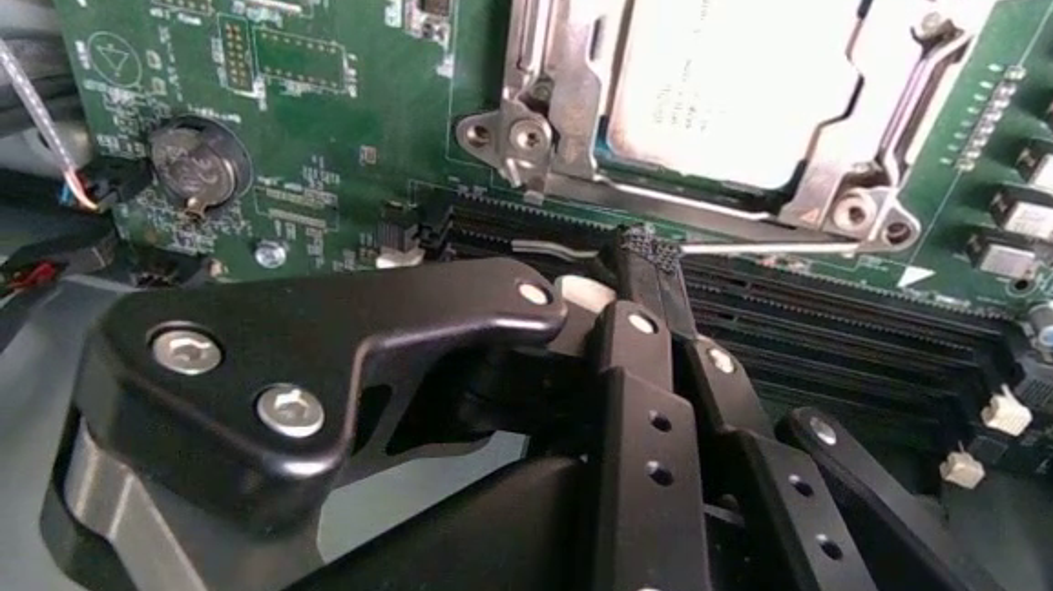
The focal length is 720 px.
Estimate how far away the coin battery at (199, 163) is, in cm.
16.3
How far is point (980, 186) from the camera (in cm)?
14.9
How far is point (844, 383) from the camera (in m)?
0.182
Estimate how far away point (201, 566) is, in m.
0.063
